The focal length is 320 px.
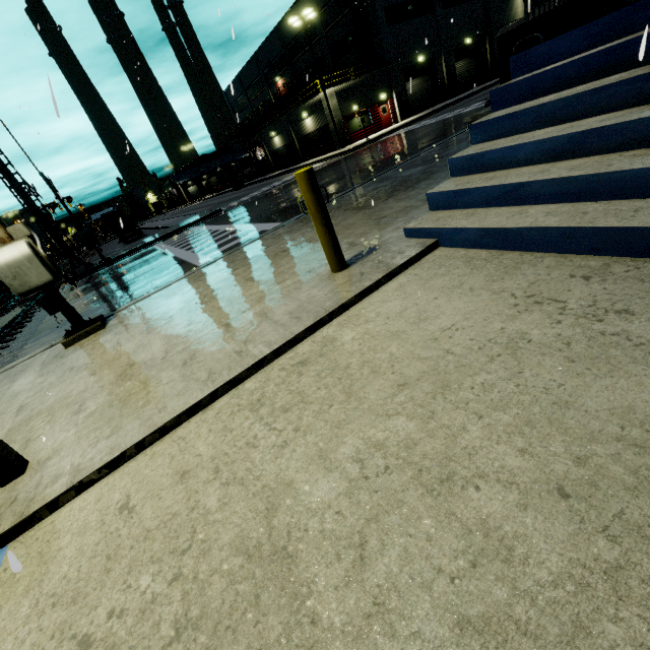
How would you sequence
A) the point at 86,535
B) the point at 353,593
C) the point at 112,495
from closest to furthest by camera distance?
the point at 353,593 → the point at 86,535 → the point at 112,495

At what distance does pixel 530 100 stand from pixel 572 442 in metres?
4.40

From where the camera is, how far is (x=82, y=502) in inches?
90.4

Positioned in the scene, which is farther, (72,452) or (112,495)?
(72,452)

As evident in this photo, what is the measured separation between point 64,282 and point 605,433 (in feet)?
76.7

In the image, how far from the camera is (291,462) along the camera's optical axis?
1922 millimetres

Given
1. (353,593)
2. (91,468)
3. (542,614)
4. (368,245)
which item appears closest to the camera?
(542,614)

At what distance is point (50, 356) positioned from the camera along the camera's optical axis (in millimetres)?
5551

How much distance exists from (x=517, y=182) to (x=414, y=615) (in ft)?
11.6

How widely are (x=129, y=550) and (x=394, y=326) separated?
89.9 inches

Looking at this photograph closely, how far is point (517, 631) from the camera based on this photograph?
3.39 ft

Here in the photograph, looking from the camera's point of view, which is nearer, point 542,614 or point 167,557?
point 542,614

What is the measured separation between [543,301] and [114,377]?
4.31 metres

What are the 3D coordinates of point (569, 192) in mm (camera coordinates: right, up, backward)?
(2175, 1180, -2895)

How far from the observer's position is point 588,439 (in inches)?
56.6

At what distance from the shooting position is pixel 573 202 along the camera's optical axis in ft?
9.55

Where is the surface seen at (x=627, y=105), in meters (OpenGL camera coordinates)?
(2.81, 2.05, -3.03)

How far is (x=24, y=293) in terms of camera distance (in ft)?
16.3

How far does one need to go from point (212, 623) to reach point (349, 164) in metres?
19.8

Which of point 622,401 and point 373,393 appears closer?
point 622,401

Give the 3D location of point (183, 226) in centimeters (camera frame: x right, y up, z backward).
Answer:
(-907, 628, -2081)

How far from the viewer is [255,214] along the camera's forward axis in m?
14.3

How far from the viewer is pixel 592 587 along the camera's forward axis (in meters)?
1.06
